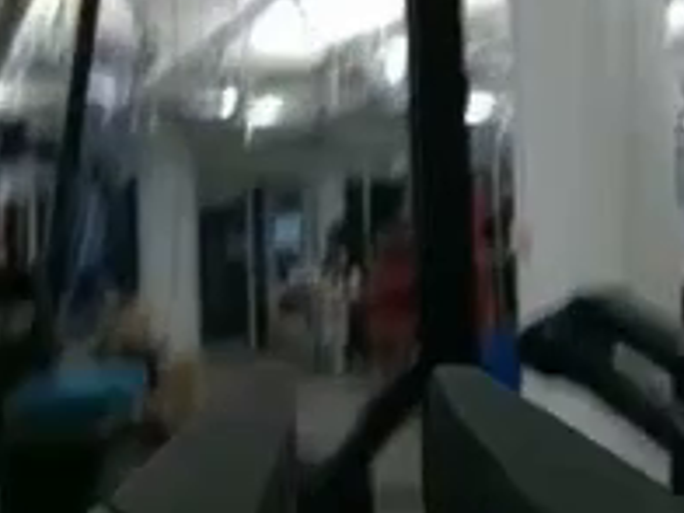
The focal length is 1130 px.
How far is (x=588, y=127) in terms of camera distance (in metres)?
3.505

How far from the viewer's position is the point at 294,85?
4531 millimetres

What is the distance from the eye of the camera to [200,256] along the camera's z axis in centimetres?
451.3

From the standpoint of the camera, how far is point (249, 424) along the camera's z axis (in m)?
0.090

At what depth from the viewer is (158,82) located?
4.533m

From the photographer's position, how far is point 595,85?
350.2 cm
